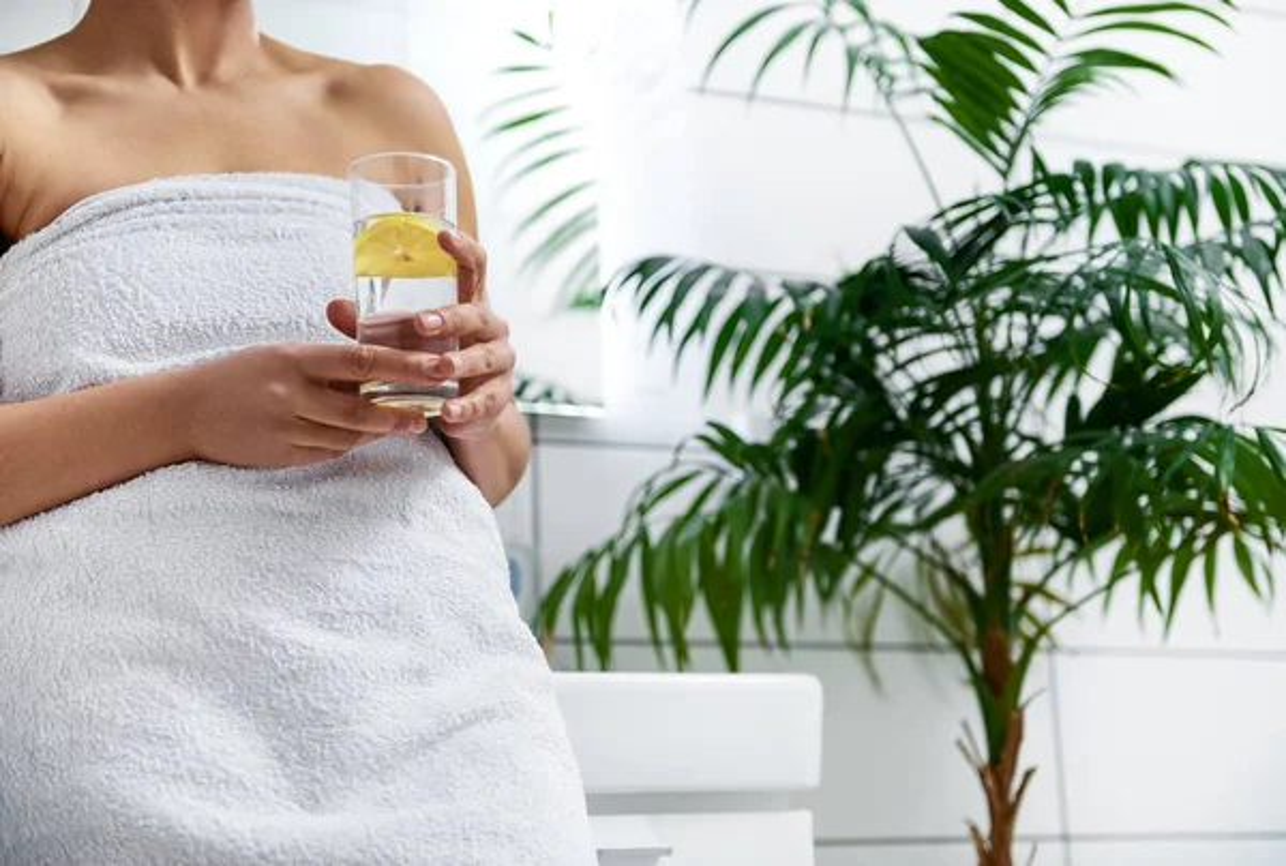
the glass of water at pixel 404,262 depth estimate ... 1.19 m.
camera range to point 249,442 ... 1.24 m.
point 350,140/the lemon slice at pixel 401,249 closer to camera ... The lemon slice at pixel 401,249.
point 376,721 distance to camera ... 1.17 m.
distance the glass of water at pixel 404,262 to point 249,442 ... 0.15 m.
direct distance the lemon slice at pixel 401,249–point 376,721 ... 0.26 m.
